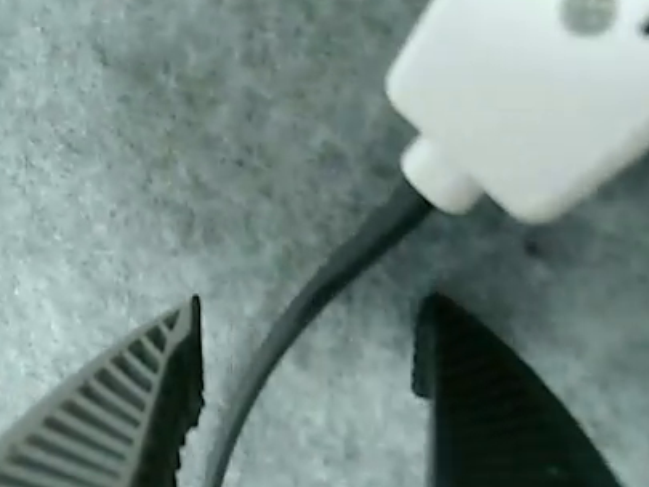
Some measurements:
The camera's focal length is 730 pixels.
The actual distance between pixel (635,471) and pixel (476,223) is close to 39 mm.
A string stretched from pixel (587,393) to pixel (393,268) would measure 29 mm.
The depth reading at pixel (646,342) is 93 mm.
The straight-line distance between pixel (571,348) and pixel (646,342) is 9 mm.
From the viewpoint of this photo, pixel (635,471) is 100 mm away.
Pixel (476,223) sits 92 mm from the camera.
